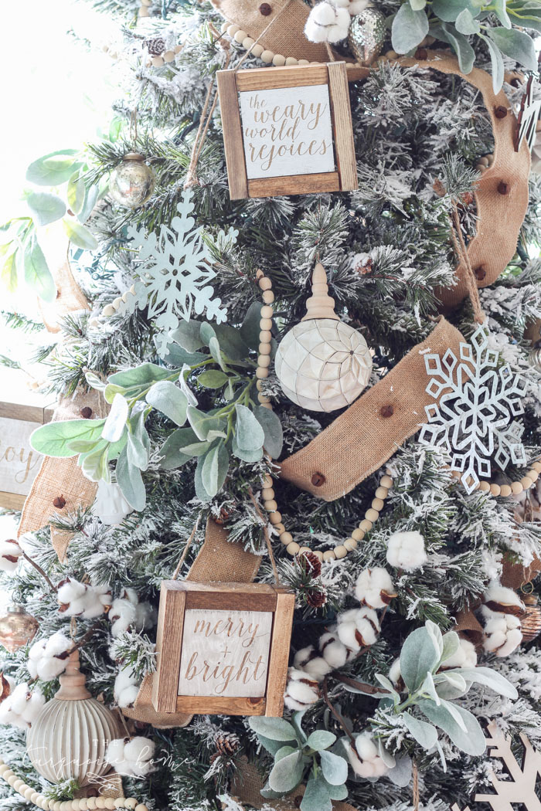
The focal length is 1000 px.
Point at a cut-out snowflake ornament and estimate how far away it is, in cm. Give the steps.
Location: (474, 409)
Opposite edges: (474, 331), (476, 486)
Apparent span = √((476 - 474)² + (486 - 331)²) = 155 px
True span ≈ 15.7 cm
Depth = focal length × true span / apparent span = 1000 × 15.7 / 155 = 101.3 cm
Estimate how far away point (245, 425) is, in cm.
94.5
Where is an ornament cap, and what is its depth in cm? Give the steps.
Location: (320, 296)
Opposite edges: (318, 262), (321, 317)
Apparent span = √((321 - 318)² + (317 - 262)²) = 55 px
True span ≈ 5.6 cm
Depth = focal length × true span / apparent span = 1000 × 5.6 / 55 = 101.8 cm
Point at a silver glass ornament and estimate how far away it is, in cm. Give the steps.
Location: (366, 35)
Opposite edges: (362, 64), (372, 8)
Apparent span = √((372 - 362)² + (64 - 8)²) = 57 px
True span ≈ 5.9 cm
Depth = focal length × true span / apparent span = 1000 × 5.9 / 57 = 103.5 cm
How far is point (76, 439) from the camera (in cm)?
96.6
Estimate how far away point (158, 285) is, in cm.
104.4
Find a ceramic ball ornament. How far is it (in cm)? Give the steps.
Location: (322, 356)
Opposite edges: (318, 263), (327, 411)
Apparent span = √((327 - 318)² + (411 - 263)²) = 148 px
True span ≈ 14.4 cm
Depth = focal length × true span / apparent span = 1000 × 14.4 / 148 = 97.3 cm
